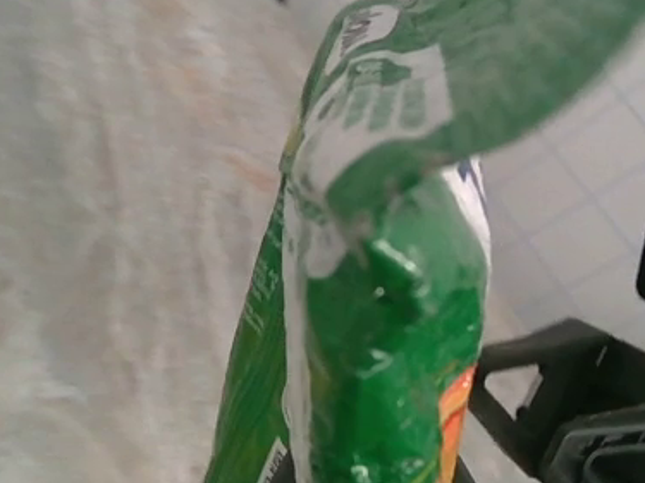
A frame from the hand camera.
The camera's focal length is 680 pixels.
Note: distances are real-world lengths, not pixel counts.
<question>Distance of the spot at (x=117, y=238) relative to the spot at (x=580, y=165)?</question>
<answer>The distance is about 45.0 centimetres.</answer>
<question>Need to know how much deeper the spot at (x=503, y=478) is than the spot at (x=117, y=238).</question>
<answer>by 10.1 centimetres</answer>
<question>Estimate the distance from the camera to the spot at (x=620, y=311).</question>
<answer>Close to 69.8 centimetres.</answer>
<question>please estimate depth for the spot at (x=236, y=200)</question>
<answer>Around 55.3 centimetres.</answer>
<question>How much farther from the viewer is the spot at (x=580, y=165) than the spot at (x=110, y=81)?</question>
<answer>Roughly 12.6 centimetres farther from the camera.</answer>
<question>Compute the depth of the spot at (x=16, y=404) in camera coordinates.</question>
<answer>Somewhere near 39.0 centimetres.</answer>
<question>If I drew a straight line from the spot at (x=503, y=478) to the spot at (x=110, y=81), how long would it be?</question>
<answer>I get 46.2 centimetres.</answer>
